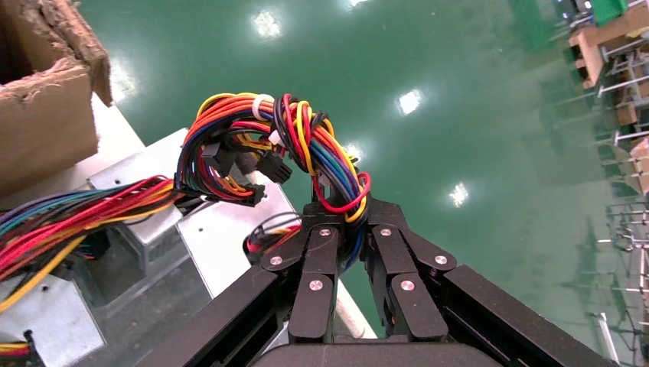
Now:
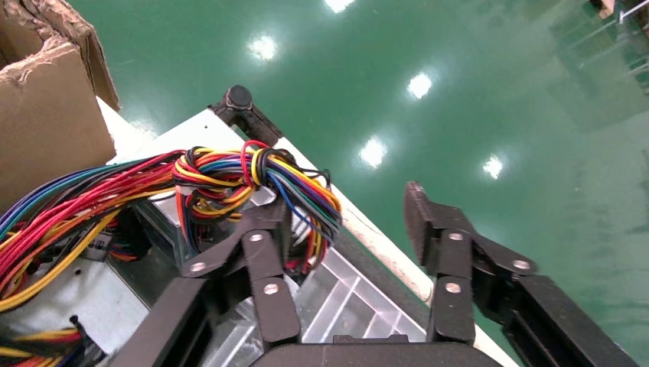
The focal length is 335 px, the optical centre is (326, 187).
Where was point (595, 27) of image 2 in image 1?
[576, 94]
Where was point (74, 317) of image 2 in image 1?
[28, 332]
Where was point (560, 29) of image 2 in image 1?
[547, 85]
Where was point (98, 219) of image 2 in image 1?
[71, 241]
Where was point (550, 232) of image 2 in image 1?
[490, 270]
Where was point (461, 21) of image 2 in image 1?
[462, 54]
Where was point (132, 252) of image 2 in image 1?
[94, 251]
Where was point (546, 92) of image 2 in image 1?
[520, 140]
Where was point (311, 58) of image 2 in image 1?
[312, 54]
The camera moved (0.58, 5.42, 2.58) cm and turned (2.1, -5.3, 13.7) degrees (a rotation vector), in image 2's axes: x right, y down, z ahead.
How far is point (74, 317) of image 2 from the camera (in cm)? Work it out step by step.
Match in image 1: (28, 332)
Lens distortion: small
Without the rotation = (28, 332) rotated by (-2.1, 5.3, -13.7) degrees = (115, 396)
Shift in y = 396 - 317 = 79 px
Pixels from centre = 396 - 187 = 209 px
Depth = (focal length * move down - pixels from centre * move ahead) / shift = (335 * 5.42 - 209 * 2.58) / 79 = (1815.7 - 539.22) / 79 = 1276.48 / 79 = 16.2 cm
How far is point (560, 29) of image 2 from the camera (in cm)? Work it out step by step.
Match in image 1: (547, 85)
Lens distortion: small
Without the rotation = (547, 85) rotated by (-2.1, 5.3, -13.7) degrees = (559, 37)
Shift in y = 37 - 29 = 8 px, too small to triangulate
Depth ≈ 301.1 cm
